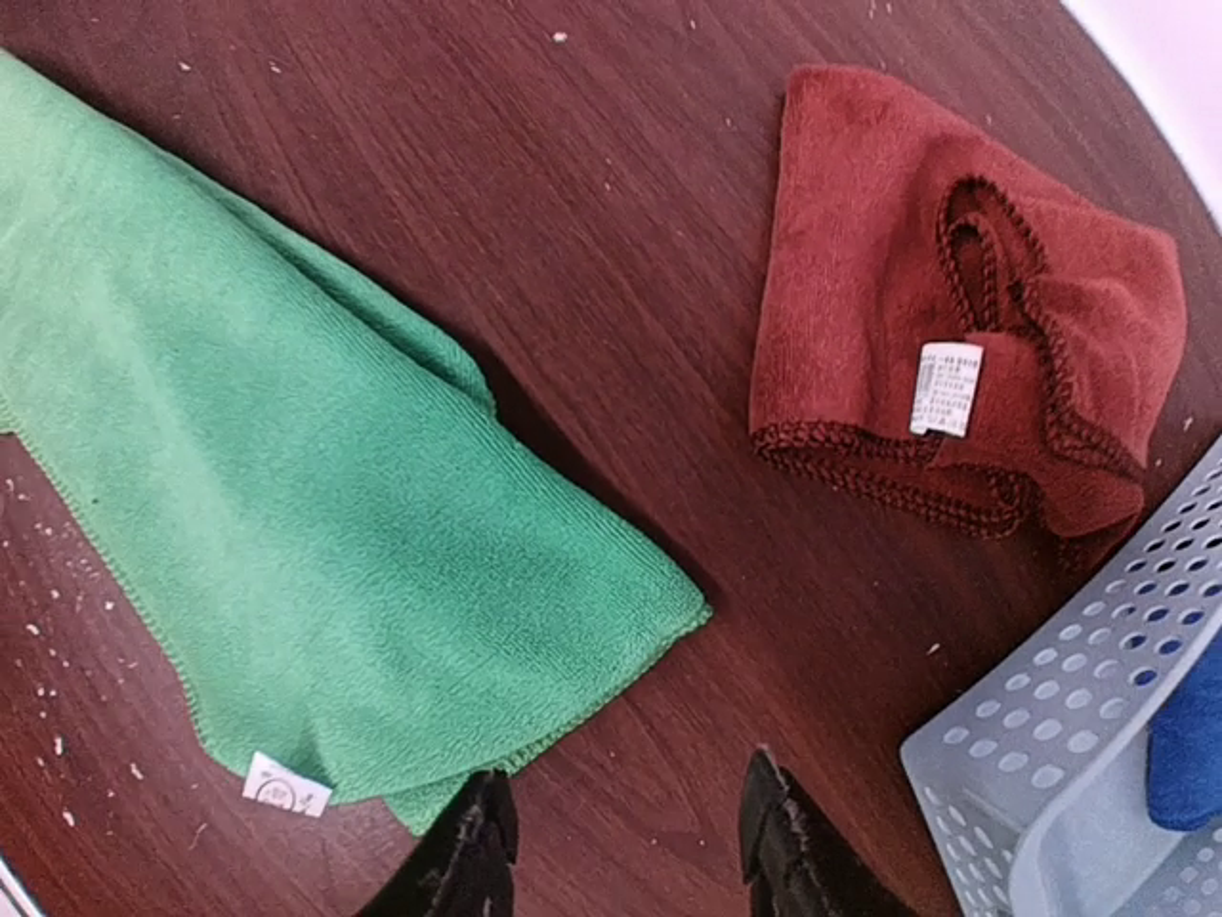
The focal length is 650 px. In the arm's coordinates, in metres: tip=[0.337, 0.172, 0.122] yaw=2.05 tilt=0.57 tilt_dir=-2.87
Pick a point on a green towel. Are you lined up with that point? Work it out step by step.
Green towel: at (388, 606)
Spot straight below the gripper: (591, 690)
Offset right in the picture ≈ -0.055 m
Offset up in the picture ≈ 0.024 m
Picture right, in the arm's axes = (cos(yaw), sin(yaw)) = (cos(2.05), sin(2.05)) = (-0.461, 0.887)
Picture up, in the arm's axes = (-sin(yaw), cos(yaw)) = (-0.887, -0.461)
Move = offset right × picture right + offset up × picture up = -0.055 × (-0.461, 0.887) + 0.024 × (-0.887, -0.461) = (0.004, -0.060) m
Goal = tip + move = (0.337, 0.172) + (0.004, -0.060) = (0.341, 0.112) m
Distance to move = √(0.004² + (-0.060)²) = 0.060 m
Lined up (within 0.02 m)? 0.060 ≥ 0.02, so no
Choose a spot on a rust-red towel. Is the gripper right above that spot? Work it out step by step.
Rust-red towel: at (919, 234)
Spot straight below the gripper: (591, 690)
Offset right in the picture ≈ 0.111 m
Offset up in the picture ≈ 0.140 m
Picture right, in the arm's axes = (cos(yaw), sin(yaw)) = (cos(2.05), sin(2.05)) = (-0.461, 0.887)
Picture up, in the arm's axes = (-sin(yaw), cos(yaw)) = (-0.887, -0.461)
Move = offset right × picture right + offset up × picture up = 0.111 × (-0.461, 0.887) + 0.140 × (-0.887, -0.461) = (-0.175, 0.034) m
Goal = tip + move = (0.337, 0.172) + (-0.175, 0.034) = (0.162, 0.206) m
Distance to move = √((-0.175)² + 0.034²) = 0.178 m
Lined up (within 0.02 m)? 0.178 ≥ 0.02, so no
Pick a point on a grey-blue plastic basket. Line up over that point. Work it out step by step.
Grey-blue plastic basket: at (1028, 768)
Spot straight below the gripper: (591, 690)
Offset right in the picture ≈ 0.116 m
Offset up in the picture ≈ -0.028 m
Picture right, in the arm's axes = (cos(yaw), sin(yaw)) = (cos(2.05), sin(2.05)) = (-0.461, 0.887)
Picture up, in the arm's axes = (-sin(yaw), cos(yaw)) = (-0.887, -0.461)
Move = offset right × picture right + offset up × picture up = 0.116 × (-0.461, 0.887) + (-0.028) × (-0.887, -0.461) = (-0.029, 0.116) m
Goal = tip + move = (0.337, 0.172) + (-0.029, 0.116) = (0.308, 0.288) m
Distance to move = √((-0.029)² + 0.116²) = 0.120 m
Lined up already (within 0.02 m)? 0.120 ≥ 0.02, so no
